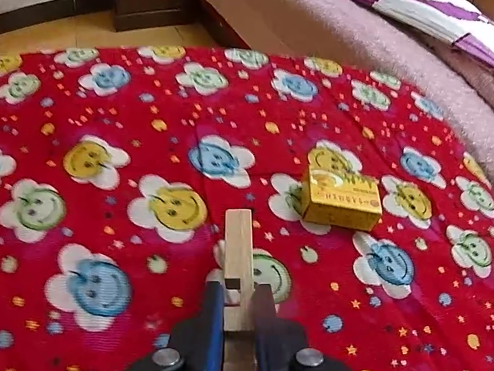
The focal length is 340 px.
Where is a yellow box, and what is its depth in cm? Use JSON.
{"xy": [342, 194], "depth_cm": 16.8}
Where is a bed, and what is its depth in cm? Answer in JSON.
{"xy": [356, 9], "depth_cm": 80.7}
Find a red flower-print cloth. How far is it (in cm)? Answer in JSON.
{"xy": [27, 107], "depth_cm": 19.4}
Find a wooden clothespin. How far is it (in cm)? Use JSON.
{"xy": [237, 249], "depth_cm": 13.2}
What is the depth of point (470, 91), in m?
0.617
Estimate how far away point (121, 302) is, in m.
0.133
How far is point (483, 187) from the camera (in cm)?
22.0
